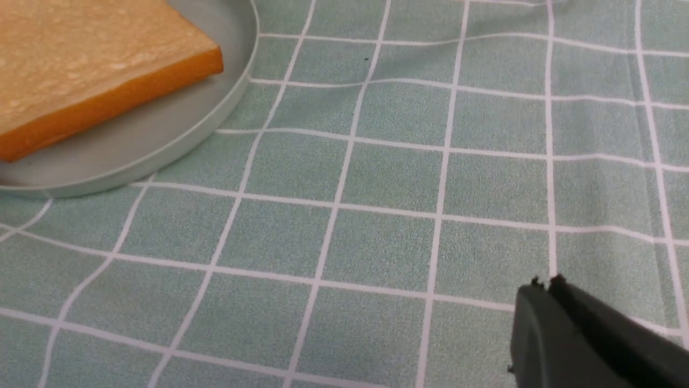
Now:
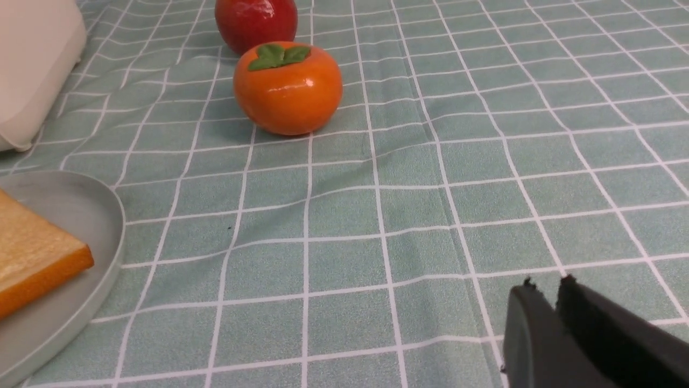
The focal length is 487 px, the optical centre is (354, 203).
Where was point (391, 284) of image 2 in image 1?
[550, 156]
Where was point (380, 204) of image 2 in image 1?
[550, 60]
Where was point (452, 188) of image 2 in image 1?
[646, 57]
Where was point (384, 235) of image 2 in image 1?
[550, 98]
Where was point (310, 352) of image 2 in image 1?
[445, 210]
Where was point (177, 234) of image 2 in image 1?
[310, 55]
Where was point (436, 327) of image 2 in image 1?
[603, 215]
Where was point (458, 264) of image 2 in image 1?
[641, 149]
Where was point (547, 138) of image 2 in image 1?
out of view
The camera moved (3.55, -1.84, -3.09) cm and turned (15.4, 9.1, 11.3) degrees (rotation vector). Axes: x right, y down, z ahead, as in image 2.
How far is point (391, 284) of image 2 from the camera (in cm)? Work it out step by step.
Match in image 1: (550, 156)
Lens distortion: small
Corrected for the turn = (550, 156) rotated by (-15.4, -9.1, -11.3) degrees = (465, 258)
Parallax in x = 465 - 391 = 74 px
Pixels from centre = 465 - 354 = 111 px
Depth = (focal length * move right - pixels from centre * move ahead) / parallax = (487 * 3.55 - 111 * (-3.09)) / 74 = (1728.85 - (-342.99)) / 74 = 2071.84 / 74 = 28.0 cm
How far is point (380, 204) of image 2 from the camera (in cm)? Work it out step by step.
Match in image 1: (550, 60)
Lens distortion: small
Corrected for the turn = (550, 60) rotated by (-15.4, -9.1, -11.3) degrees = (442, 173)
Parallax in x = 442 - 380 = 62 px
Pixels from centre = 442 - 354 = 88 px
Depth = (focal length * move right - pixels from centre * move ahead) / parallax = (487 * 3.55 - 88 * (-3.09)) / 62 = (1728.85 - (-271.92)) / 62 = 2000.77 / 62 = 32.3 cm
